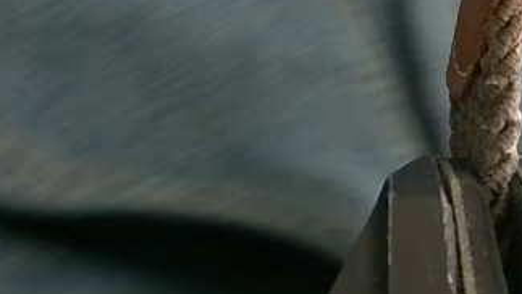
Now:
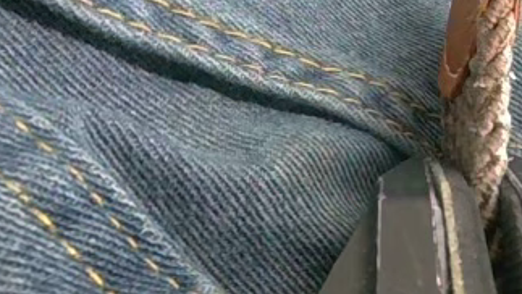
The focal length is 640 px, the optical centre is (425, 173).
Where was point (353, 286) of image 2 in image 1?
on the gripper
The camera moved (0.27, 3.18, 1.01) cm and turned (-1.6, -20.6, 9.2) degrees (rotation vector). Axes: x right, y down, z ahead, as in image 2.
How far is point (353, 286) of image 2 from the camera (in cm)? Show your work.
Same point in image 1: it moves with the camera, so can't triangulate
Depth by eye ≈ 6.4 cm
